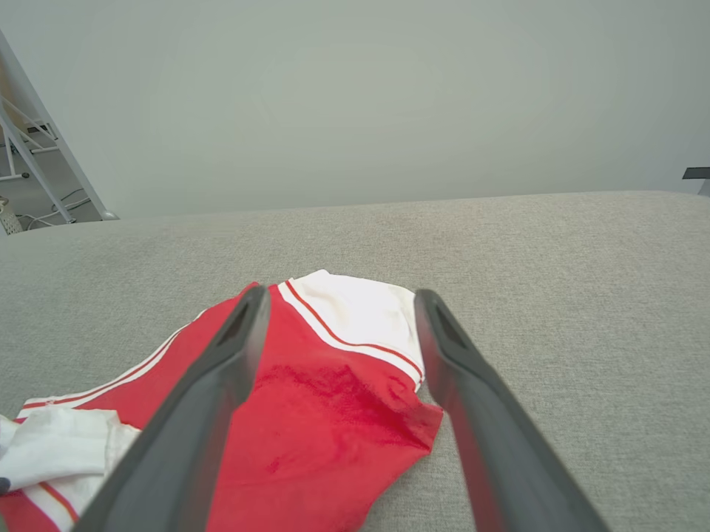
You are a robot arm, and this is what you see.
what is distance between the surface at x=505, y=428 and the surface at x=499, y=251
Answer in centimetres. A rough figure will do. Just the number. 31
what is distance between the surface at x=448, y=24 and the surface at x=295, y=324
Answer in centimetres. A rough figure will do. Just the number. 47
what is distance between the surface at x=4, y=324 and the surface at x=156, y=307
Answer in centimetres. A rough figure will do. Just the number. 18
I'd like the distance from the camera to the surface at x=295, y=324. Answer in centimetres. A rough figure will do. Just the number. 28
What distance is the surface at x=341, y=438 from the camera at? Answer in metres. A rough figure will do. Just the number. 0.20
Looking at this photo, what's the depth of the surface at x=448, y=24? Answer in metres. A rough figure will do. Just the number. 0.50
